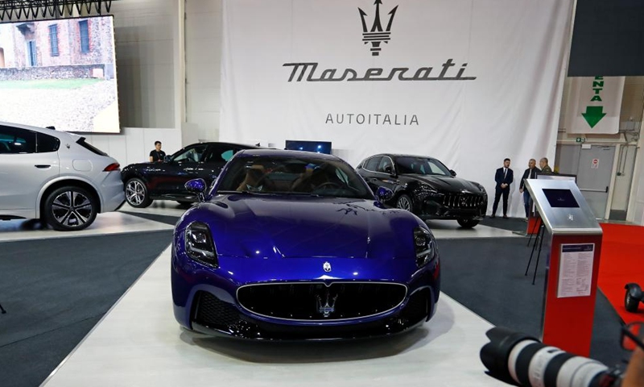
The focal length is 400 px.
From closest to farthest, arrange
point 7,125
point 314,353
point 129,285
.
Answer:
point 314,353
point 129,285
point 7,125

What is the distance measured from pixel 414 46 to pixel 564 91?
398 cm

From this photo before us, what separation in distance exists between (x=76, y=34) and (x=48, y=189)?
25.4 ft

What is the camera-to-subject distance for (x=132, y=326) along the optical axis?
2.59 m

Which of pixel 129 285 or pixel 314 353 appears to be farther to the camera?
pixel 129 285

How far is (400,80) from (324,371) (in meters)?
8.84

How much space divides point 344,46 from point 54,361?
31.0 ft

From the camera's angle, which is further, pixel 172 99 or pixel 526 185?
pixel 172 99

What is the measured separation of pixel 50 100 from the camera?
1143cm

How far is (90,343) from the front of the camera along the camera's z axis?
2.36 metres

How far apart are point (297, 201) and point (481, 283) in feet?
7.39

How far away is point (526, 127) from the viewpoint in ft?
30.7

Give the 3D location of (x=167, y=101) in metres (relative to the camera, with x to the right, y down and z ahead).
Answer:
(-4.65, -2.74, 11.85)

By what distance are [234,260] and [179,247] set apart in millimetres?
416

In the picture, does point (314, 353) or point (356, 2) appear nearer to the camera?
point (314, 353)

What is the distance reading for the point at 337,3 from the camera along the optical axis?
32.8 ft

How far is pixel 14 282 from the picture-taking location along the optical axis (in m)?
3.41

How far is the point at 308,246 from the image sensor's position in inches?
84.7

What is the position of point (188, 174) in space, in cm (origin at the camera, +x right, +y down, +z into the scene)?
(-238, -34, 705)

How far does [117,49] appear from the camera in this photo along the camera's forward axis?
12.2 metres

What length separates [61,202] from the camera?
521 centimetres

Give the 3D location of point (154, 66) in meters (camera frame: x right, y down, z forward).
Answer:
(-5.01, -3.80, 11.84)

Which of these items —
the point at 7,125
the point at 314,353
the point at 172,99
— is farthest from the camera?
the point at 172,99
